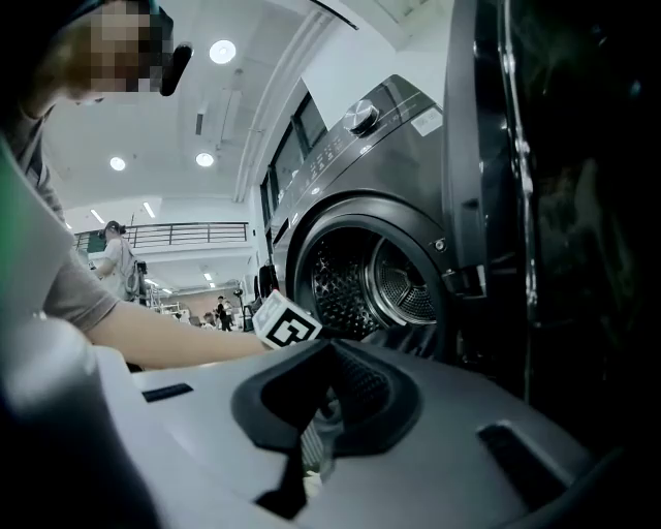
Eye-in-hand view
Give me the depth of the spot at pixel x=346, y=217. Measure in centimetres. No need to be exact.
It's 28 centimetres away.

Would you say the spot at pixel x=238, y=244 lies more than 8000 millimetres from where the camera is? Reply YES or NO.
NO

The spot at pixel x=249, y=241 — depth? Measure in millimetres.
5131 millimetres or so.

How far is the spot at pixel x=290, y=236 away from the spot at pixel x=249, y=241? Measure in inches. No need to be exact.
That's roughly 217 inches.

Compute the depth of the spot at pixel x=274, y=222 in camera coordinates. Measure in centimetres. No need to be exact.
I'd say 54 centimetres.

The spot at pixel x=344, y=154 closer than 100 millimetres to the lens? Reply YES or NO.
NO

